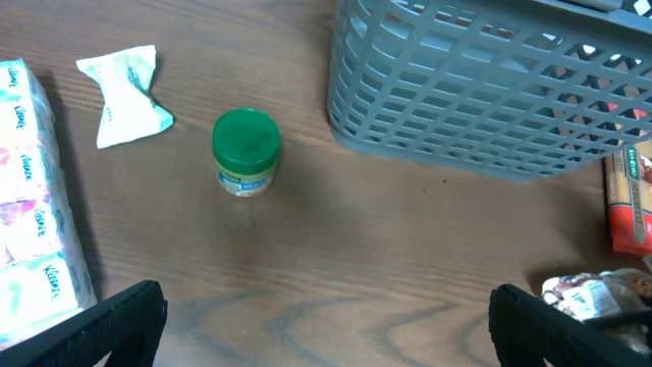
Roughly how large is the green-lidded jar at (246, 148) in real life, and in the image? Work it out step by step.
True span ≈ 9.5 cm
Endpoints: (246, 108), (246, 196)
Apparent span = 196 - 108 = 88 px
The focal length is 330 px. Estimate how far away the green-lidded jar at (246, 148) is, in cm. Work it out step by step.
Depth = focal length * true span / apparent span = 330 * 9.5 / 88 = 35.6 cm
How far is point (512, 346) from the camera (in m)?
0.083
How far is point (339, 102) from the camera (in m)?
0.373
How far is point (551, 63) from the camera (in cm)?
25.9
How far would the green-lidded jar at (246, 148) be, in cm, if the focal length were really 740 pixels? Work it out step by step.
Depth = focal length * true span / apparent span = 740 * 9.5 / 88 = 79.9 cm
